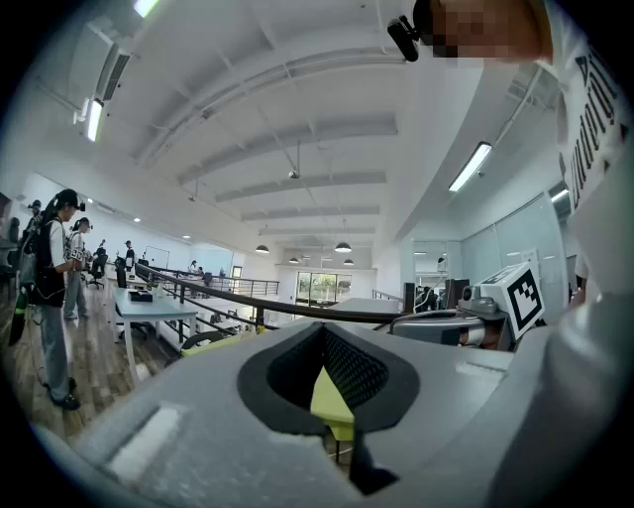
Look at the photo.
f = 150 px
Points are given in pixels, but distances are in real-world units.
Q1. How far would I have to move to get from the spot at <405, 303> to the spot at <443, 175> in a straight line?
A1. My estimate is 199.5cm.

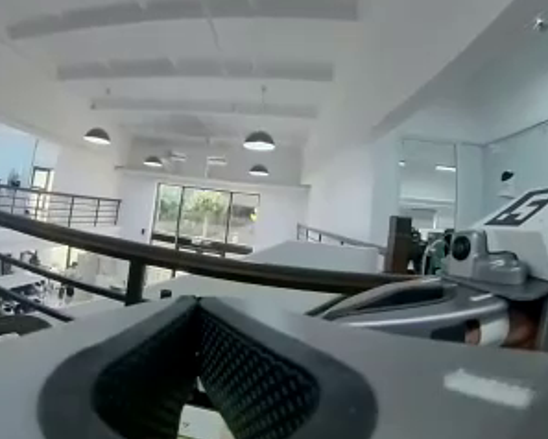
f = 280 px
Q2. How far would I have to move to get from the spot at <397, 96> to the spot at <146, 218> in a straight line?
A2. My estimate is 617.7cm.

